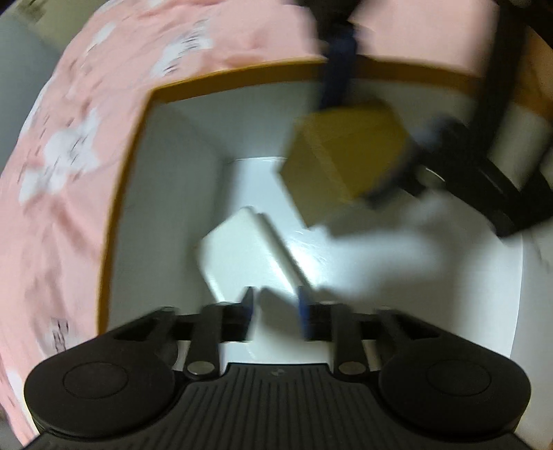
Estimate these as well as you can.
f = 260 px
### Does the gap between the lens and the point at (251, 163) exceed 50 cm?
No.

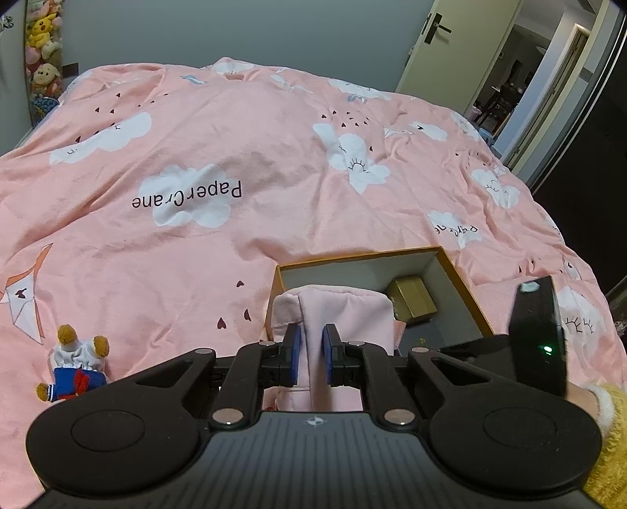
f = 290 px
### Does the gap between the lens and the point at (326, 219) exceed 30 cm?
Yes.

